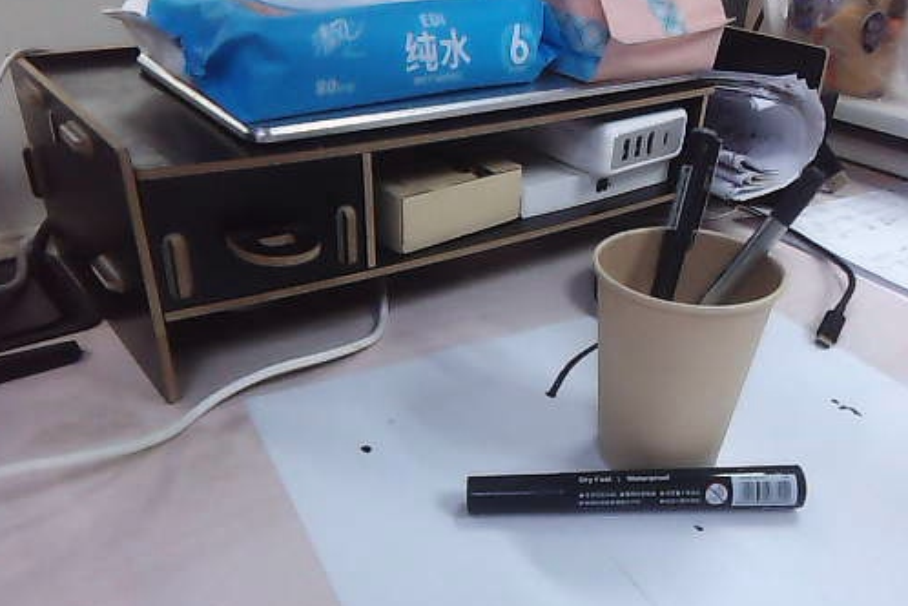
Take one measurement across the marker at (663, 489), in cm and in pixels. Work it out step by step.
True size ≈ 13.8 cm
Endpoints: (465, 493), (806, 487)
Apparent size = sqrt((806 - 465)^2 + (493 - 487)^2) = 341 px
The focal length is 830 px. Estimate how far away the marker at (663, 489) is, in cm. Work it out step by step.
Distance = focal length * true size / apparent size = 830 * 13.8 / 341 = 33.6 cm
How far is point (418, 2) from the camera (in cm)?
40.2
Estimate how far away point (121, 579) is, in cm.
29.5
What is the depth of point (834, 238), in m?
0.602
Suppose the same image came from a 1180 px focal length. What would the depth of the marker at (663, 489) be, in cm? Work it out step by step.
Distance = focal length * true size / apparent size = 1180 * 13.8 / 341 = 47.8 cm
